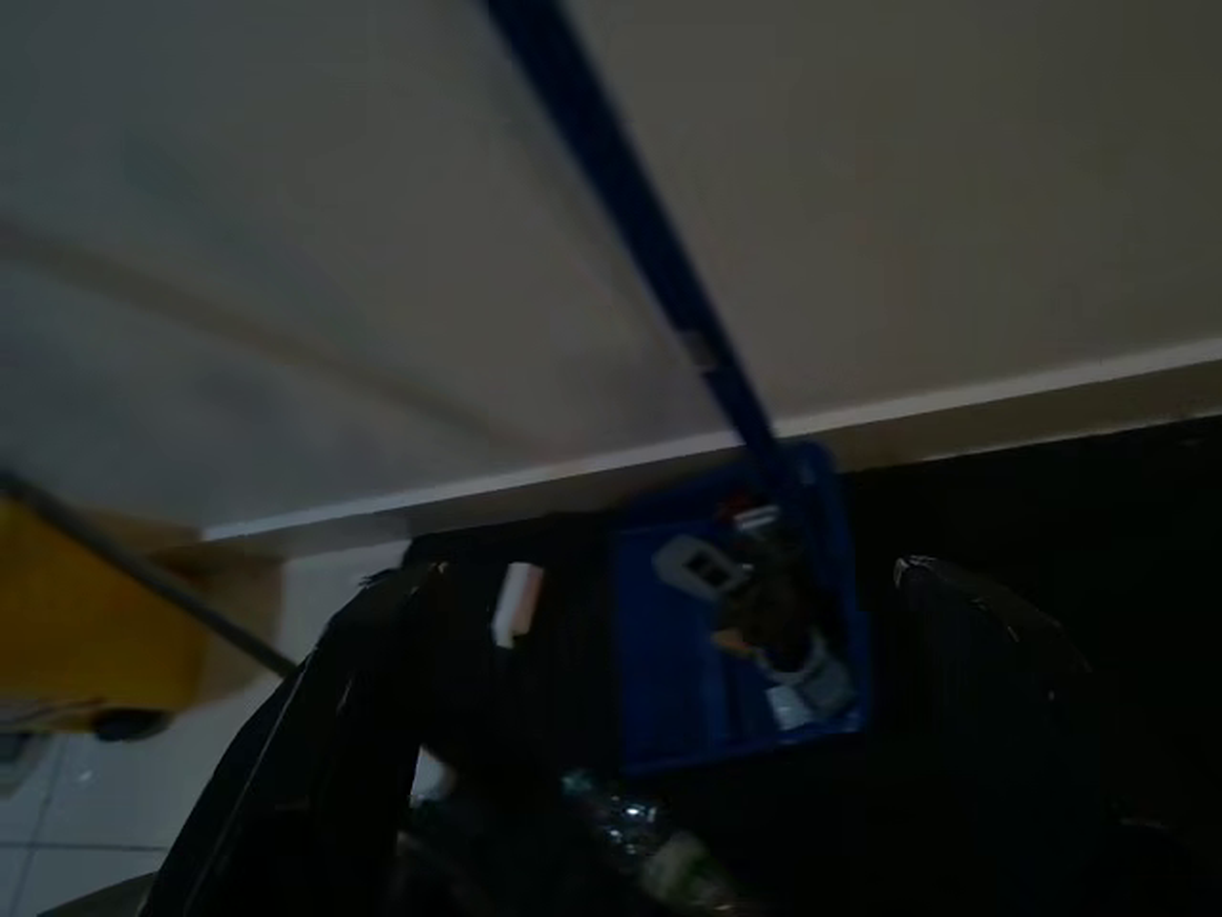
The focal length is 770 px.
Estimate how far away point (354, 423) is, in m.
0.715
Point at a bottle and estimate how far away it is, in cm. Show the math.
Pixel: (669, 860)
Edges: (634, 879), (674, 829)
Apparent span = √((674 - 634)² + (879 - 829)²) = 64 px
True span ≈ 5.3 cm
Depth = focal length × true span / apparent span = 770 × 5.3 / 64 = 63.8 cm
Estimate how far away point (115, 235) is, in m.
0.493
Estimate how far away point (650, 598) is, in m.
0.779
